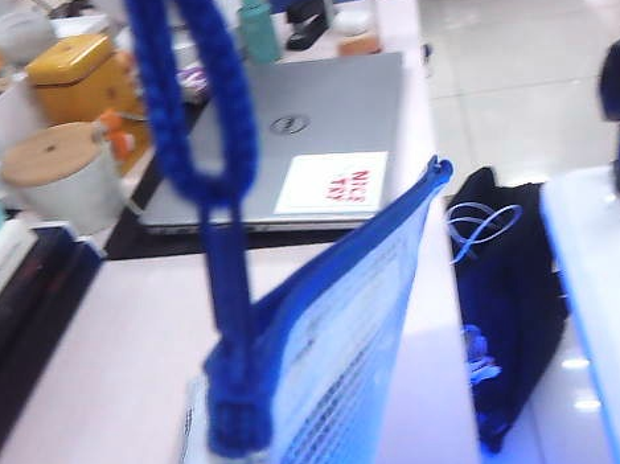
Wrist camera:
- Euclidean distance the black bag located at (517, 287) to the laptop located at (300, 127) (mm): 584
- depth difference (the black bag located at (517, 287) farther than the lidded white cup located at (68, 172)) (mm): 486
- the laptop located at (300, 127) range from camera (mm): 629
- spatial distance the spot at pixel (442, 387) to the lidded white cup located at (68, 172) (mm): 377
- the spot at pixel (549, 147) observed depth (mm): 2004
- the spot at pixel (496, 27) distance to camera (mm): 2828
